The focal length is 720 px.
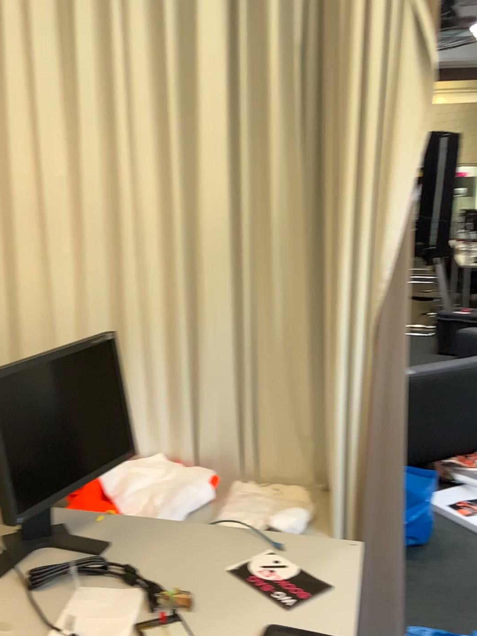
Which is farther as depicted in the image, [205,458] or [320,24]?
[205,458]

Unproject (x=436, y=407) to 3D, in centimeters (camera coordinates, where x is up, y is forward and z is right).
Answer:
(-51, 413, 113)

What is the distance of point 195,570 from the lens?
1.72m

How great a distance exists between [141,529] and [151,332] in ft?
2.07

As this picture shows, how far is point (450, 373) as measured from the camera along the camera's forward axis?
4181mm

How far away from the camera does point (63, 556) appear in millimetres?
1755

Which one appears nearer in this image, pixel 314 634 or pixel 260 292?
pixel 314 634

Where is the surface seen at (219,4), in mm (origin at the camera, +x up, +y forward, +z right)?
(845, 1957, -52)

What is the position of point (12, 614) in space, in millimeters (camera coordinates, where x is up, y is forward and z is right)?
(-627, 1509, -478)

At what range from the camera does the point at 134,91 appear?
6.78 feet

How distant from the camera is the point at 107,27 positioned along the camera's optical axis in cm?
204

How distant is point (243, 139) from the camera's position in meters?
2.02

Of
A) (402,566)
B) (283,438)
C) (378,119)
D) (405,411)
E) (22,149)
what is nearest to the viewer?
(378,119)

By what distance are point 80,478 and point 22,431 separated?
0.26 metres

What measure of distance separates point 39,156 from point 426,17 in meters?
1.14

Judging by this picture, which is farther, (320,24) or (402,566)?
(402,566)

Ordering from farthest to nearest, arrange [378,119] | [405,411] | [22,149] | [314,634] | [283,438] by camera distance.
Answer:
1. [405,411]
2. [283,438]
3. [22,149]
4. [378,119]
5. [314,634]

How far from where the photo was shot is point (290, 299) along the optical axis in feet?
7.03

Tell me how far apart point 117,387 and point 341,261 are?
27.9 inches

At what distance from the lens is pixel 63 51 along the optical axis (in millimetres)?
2080

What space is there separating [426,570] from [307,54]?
2.27 metres

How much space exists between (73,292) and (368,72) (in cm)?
109

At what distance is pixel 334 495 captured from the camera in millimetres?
2025
